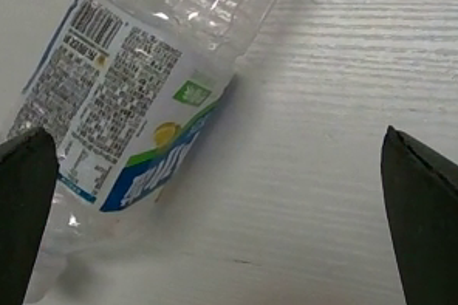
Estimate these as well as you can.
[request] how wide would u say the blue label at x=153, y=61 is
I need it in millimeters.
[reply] Just about 69 millimeters.
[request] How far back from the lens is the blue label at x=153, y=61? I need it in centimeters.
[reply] Roughly 22.4 centimeters.
